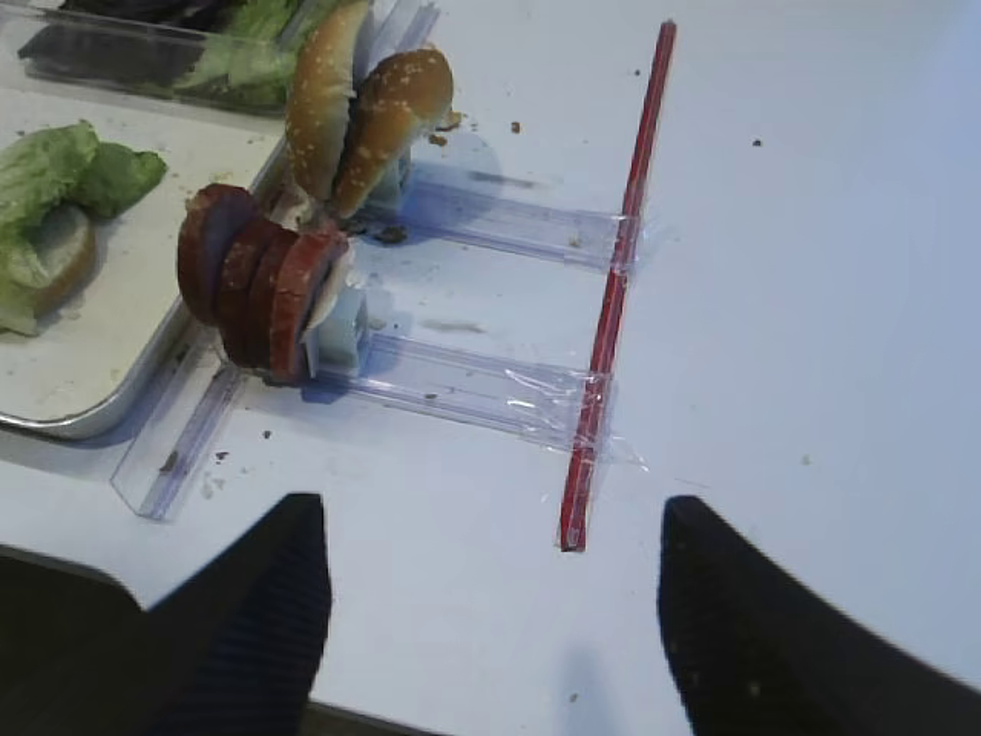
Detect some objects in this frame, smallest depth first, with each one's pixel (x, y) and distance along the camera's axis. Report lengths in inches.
sausage slice: [216, 213], 11.8 in
sausage slice: [308, 262], 11.9 in
sausage slice: [262, 290], 12.0 in
sausage slice: [239, 269], 12.0 in
red strip: [583, 459], 13.0 in
green lettuce: [17, 305], 13.5 in
metal tray: [89, 362], 13.6 in
clear plastic holder: [540, 404], 13.6 in
green lettuce: [39, 169], 14.2 in
green lettuce: [118, 177], 15.7 in
clear plastic holder: [584, 238], 16.1 in
green lettuce: [246, 65], 16.8 in
clear plastic holder: [195, 68], 17.2 in

